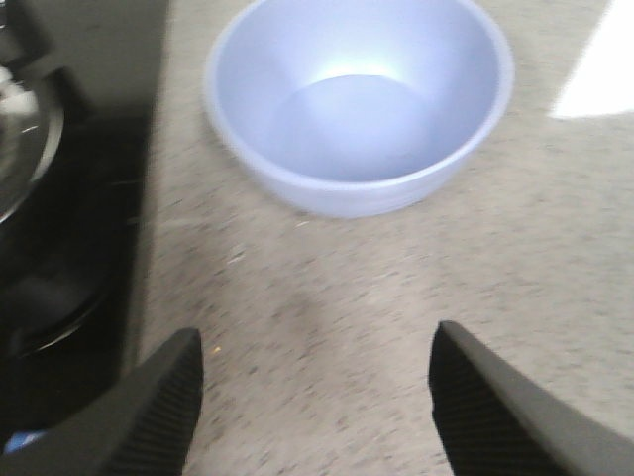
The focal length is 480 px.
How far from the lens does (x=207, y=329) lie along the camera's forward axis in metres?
0.256

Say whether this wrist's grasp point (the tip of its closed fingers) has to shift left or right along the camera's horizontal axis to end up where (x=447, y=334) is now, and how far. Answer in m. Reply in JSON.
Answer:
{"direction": "right", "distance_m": 0.027}

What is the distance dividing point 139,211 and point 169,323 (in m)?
0.073

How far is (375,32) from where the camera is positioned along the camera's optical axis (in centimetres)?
29.5

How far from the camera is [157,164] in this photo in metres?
0.312

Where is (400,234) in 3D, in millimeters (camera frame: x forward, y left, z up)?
(278, -46, -4)

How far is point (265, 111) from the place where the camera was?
300mm

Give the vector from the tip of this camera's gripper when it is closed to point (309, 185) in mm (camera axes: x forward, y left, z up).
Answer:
(92, 6, 50)

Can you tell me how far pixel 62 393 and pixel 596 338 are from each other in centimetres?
26.5

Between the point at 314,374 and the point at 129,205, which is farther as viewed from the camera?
the point at 129,205

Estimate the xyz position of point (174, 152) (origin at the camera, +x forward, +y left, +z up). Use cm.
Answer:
(31.6, 9.5, 4.9)

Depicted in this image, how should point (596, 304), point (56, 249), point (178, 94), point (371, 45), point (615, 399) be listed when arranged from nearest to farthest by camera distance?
point (615, 399) < point (596, 304) < point (56, 249) < point (371, 45) < point (178, 94)

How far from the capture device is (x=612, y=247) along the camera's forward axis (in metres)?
0.268

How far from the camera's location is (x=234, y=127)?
9.91 inches

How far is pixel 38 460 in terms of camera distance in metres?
0.065

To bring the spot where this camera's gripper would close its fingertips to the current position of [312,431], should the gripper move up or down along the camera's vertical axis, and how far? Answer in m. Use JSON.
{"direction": "down", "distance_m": 0.064}

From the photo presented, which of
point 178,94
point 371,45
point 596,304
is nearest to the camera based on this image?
point 596,304

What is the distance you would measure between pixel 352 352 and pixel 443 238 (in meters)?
0.084

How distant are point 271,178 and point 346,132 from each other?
0.103 metres

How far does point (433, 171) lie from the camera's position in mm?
208

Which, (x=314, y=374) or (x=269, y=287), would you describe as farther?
(x=269, y=287)

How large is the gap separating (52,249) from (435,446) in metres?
0.229

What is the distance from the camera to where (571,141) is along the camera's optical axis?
30.5cm

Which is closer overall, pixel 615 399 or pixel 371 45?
pixel 615 399

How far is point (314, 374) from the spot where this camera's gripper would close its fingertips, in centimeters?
13.1

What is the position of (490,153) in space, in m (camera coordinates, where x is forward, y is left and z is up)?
(0.303, -0.106, 0.046)

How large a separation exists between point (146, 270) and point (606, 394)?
0.244 metres
